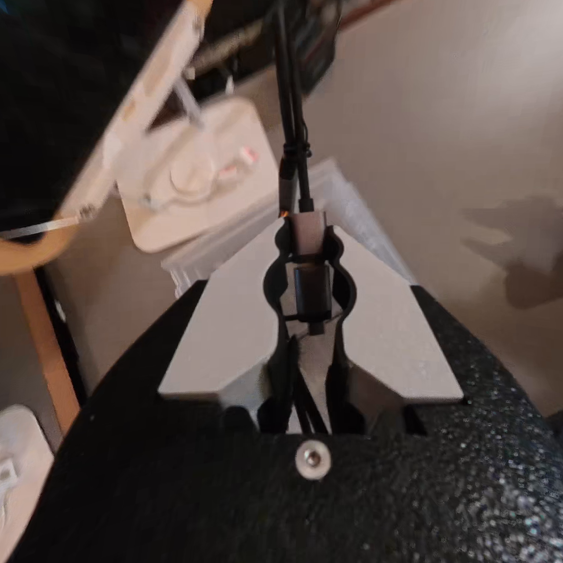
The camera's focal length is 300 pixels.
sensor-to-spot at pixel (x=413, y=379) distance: 66 millimeters
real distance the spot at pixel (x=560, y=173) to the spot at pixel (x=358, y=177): 261 millimeters
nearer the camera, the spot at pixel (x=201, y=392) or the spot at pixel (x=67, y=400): The spot at pixel (x=201, y=392)
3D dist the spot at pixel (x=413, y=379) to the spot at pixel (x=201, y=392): 47 millimeters
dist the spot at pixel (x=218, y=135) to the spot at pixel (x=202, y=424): 435 millimeters
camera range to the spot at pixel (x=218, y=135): 419 millimeters
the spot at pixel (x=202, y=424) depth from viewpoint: 64 millimeters
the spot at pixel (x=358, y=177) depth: 386 millimeters
